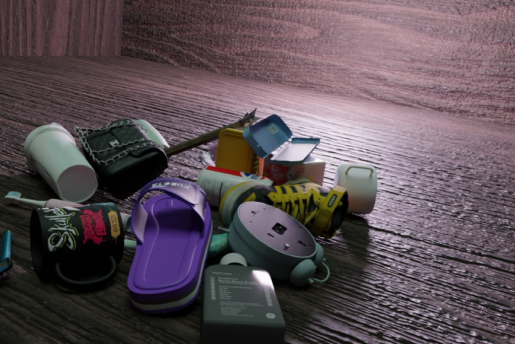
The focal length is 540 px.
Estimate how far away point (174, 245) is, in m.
0.671
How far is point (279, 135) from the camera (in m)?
1.006
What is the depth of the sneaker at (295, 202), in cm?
86.9
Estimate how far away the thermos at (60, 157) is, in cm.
98.6
